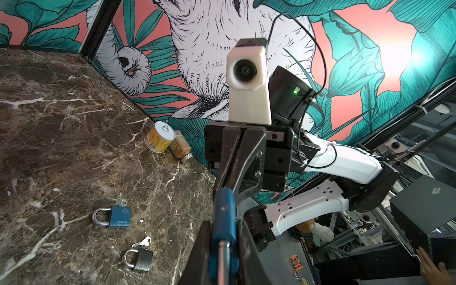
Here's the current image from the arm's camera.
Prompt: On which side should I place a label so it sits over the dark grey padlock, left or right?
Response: left

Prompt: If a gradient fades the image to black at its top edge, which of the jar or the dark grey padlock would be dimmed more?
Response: the jar

